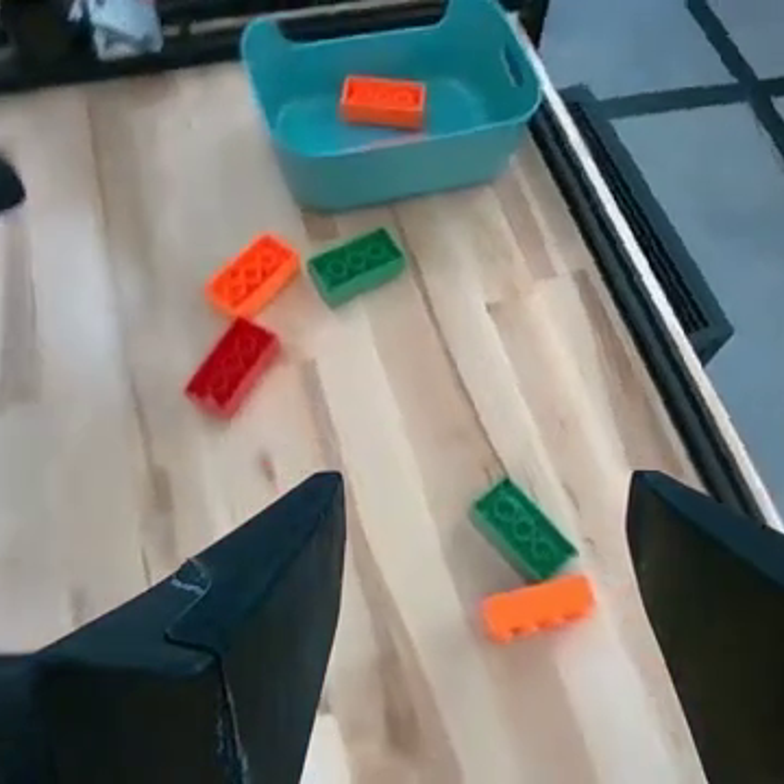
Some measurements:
Input: If this photo were rotated a quarter turn counterclockwise, would the red block at <245, 351> end up below or above the green block at <515, 525>?
Output: below
Input: Scanning the photo from the right edge inward, does the green block at <515, 525> show up later than the red block at <245, 351>?
Output: no
